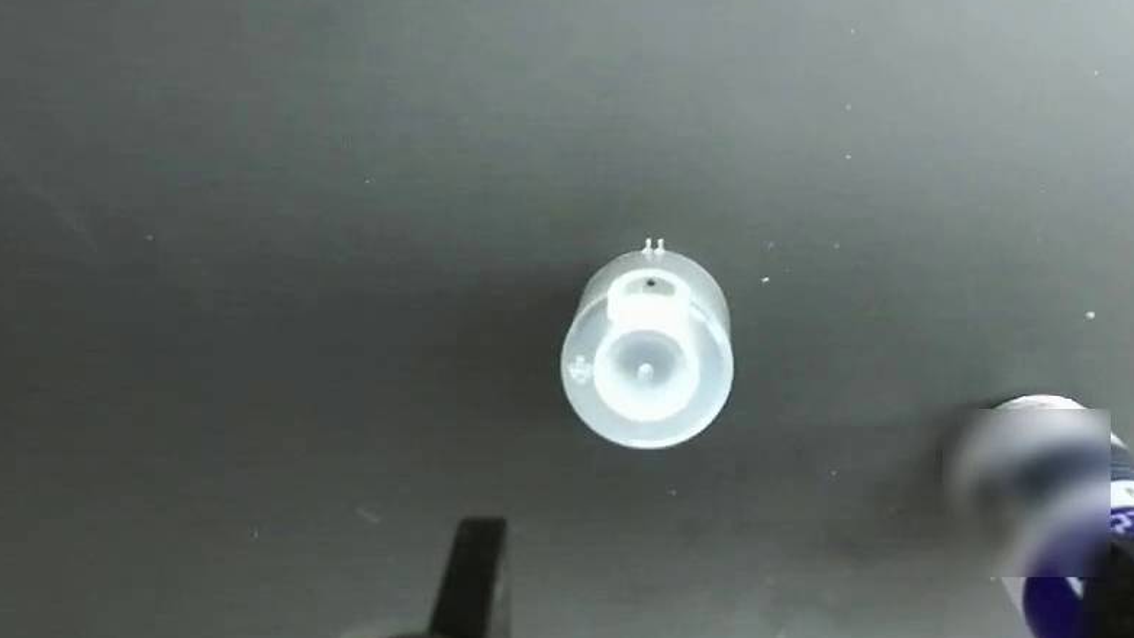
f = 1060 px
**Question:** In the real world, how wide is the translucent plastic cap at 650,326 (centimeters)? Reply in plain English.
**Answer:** I'd estimate 5.7 centimetres.

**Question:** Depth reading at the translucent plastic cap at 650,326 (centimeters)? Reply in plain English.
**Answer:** That's 35.5 centimetres.

